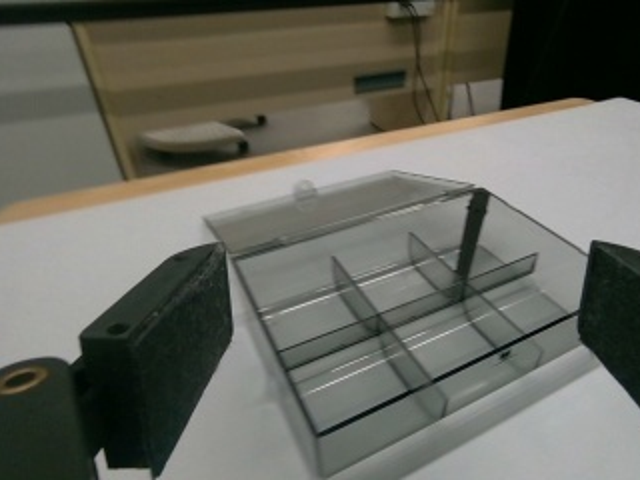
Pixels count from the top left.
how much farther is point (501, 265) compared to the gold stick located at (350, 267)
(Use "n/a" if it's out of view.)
n/a

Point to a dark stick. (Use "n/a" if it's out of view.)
(473, 237)

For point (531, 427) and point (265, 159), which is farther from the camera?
Looks like point (265, 159).

